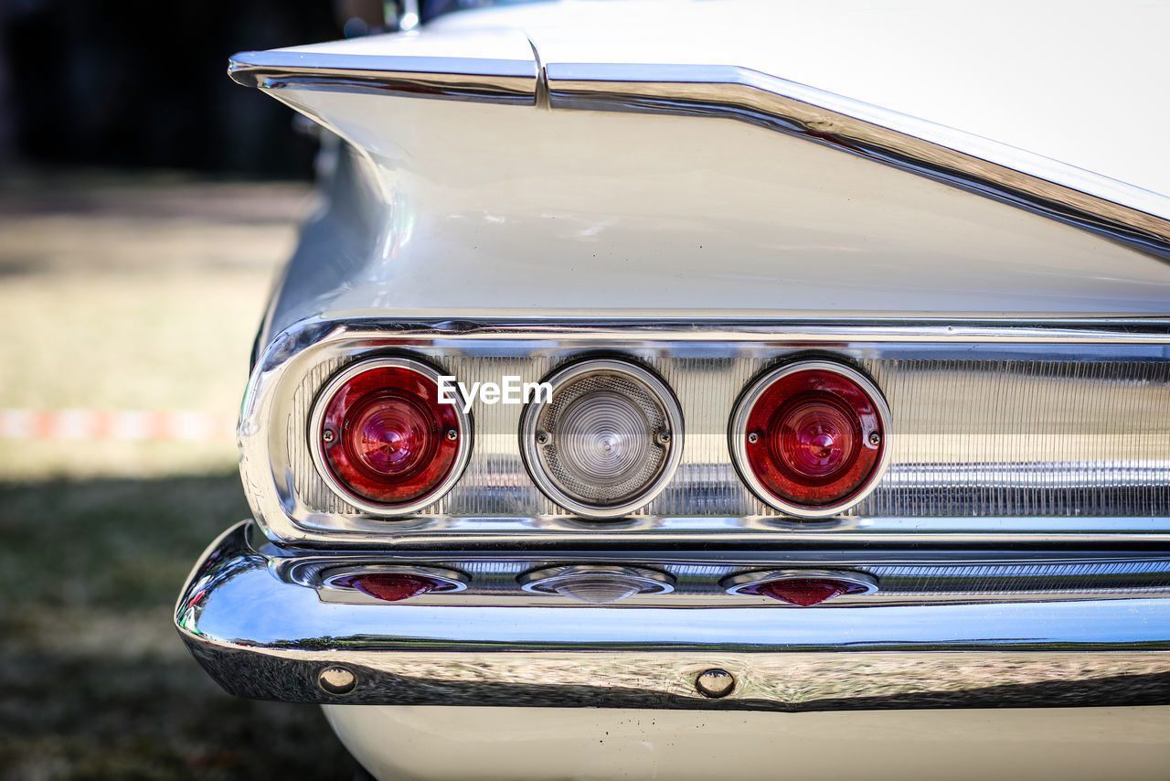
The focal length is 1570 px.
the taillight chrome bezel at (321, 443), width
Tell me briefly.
Maybe 12.1 centimetres.
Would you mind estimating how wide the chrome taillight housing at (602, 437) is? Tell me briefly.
Around 12.1 centimetres across.
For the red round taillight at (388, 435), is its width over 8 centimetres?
Yep.
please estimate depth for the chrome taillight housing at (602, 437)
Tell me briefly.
Close to 116.1 centimetres.
